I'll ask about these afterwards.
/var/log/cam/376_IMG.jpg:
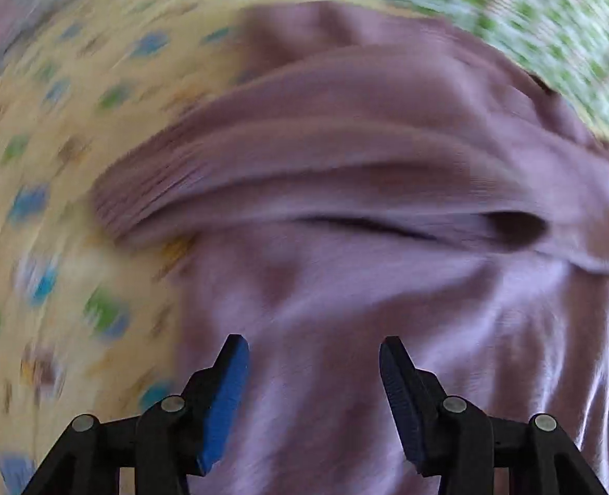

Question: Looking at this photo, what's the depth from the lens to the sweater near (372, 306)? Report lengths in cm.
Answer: Approx. 16 centimetres.

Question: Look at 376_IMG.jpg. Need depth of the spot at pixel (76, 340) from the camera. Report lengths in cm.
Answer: Approx. 13 centimetres.

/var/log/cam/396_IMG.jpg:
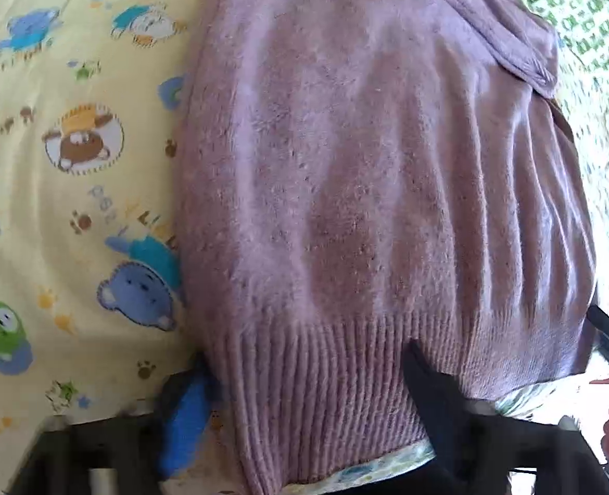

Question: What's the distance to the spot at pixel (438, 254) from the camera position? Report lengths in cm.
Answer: Approx. 15 centimetres.

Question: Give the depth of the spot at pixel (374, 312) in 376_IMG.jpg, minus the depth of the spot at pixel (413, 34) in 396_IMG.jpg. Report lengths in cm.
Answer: -3 centimetres.

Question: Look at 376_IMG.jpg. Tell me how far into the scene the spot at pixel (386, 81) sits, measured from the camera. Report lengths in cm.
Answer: Approx. 16 centimetres.

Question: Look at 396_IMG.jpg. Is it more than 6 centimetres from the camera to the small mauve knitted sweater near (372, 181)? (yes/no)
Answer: Yes.

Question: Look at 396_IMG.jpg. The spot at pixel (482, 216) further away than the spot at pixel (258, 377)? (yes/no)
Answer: Yes.

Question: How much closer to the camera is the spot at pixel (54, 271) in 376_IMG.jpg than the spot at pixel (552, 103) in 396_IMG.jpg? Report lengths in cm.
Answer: 18 centimetres.

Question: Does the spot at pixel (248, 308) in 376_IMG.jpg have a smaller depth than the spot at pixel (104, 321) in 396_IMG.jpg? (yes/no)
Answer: No.

